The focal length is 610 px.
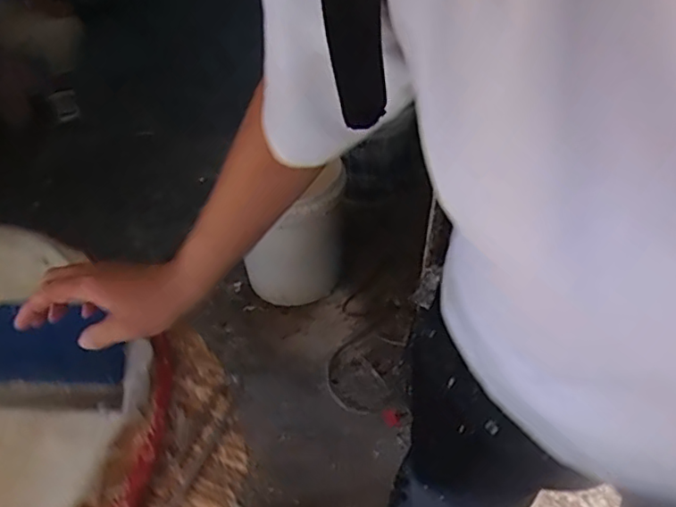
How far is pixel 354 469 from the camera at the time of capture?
1241 mm

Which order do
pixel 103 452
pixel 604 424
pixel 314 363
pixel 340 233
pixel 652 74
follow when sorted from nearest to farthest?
pixel 652 74 < pixel 604 424 < pixel 103 452 < pixel 314 363 < pixel 340 233

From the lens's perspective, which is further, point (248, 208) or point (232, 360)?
point (232, 360)

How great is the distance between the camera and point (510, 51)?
0.713ft

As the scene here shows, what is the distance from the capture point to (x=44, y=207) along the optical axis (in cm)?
199.2

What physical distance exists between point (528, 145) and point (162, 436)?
1.360 ft

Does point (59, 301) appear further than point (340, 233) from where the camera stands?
No

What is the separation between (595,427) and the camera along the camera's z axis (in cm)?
38.8

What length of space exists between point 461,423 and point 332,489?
0.710 metres

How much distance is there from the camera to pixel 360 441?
1284 millimetres

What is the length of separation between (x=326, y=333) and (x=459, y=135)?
4.235ft

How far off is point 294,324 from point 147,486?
105.0 cm

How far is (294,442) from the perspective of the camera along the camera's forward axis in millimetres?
1278

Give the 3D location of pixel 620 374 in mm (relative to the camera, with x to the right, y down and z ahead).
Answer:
(142, 61, 319)

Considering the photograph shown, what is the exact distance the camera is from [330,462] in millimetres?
1248

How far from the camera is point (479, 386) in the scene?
543 millimetres

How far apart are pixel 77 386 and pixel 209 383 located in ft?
0.401

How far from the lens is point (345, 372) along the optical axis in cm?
142.7

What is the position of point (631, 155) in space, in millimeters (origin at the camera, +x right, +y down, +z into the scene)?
(104, -35, 225)

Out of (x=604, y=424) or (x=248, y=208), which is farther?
(x=248, y=208)

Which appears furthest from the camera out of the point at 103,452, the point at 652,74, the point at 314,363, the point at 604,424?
the point at 314,363

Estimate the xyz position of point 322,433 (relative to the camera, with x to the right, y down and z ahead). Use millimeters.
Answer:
(-33, 383, 1296)
